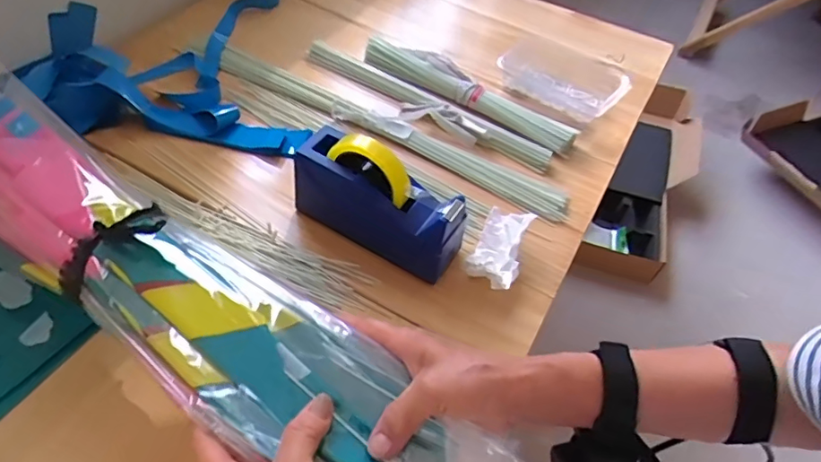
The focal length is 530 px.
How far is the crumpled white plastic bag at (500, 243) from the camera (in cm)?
62.0
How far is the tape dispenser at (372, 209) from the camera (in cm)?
60.1
